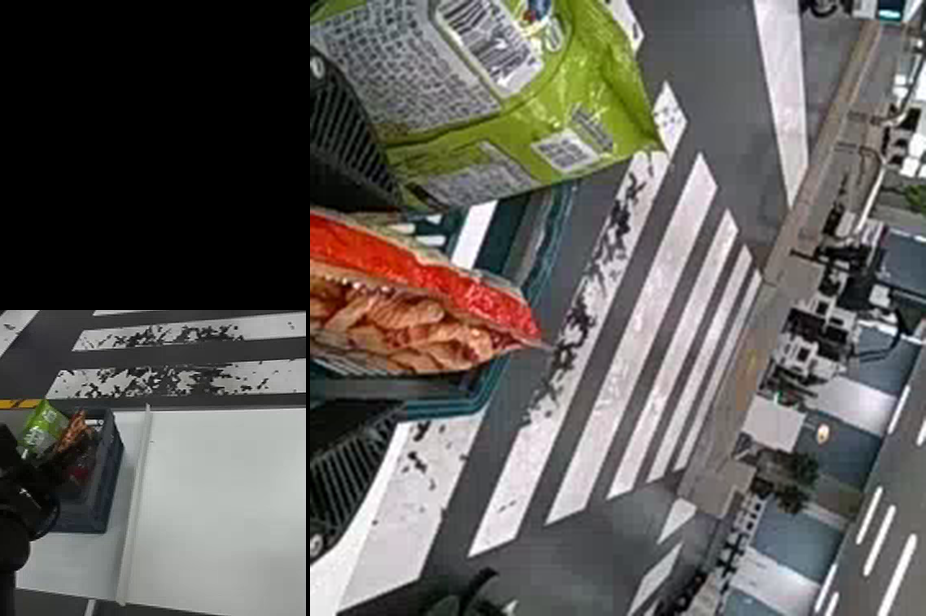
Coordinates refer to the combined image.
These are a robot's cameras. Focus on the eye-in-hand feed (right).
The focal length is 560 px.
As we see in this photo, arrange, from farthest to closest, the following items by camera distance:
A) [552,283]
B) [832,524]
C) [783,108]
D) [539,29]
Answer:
[832,524], [783,108], [552,283], [539,29]

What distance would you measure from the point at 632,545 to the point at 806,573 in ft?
33.144

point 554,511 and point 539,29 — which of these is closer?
point 539,29

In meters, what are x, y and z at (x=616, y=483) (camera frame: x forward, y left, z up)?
(4.035, 0.016, -1.272)

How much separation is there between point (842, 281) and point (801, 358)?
1319mm

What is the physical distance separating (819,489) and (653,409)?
37.328 ft

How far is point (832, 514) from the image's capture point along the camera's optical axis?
44.604ft

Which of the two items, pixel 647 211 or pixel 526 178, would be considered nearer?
pixel 526 178

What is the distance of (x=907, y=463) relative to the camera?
32.623ft

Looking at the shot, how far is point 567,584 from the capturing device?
3.876 m

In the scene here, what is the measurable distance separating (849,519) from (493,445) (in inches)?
531.33

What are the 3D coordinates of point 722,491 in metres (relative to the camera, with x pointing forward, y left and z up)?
(6.470, -1.178, -2.106)

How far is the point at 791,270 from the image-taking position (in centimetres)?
636.5

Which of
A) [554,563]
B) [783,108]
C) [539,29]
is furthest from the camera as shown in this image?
[783,108]

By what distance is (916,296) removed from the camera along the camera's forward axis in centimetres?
578.7

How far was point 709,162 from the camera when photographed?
10.859ft

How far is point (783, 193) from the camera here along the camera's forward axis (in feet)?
18.413

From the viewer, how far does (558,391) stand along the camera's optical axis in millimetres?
2596

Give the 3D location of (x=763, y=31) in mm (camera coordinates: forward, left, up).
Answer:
(3320, -850, 1632)

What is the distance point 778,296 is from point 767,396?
215.4cm

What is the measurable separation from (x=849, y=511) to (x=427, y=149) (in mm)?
15254

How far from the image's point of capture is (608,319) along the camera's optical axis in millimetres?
2833

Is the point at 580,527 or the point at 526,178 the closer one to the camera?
the point at 526,178
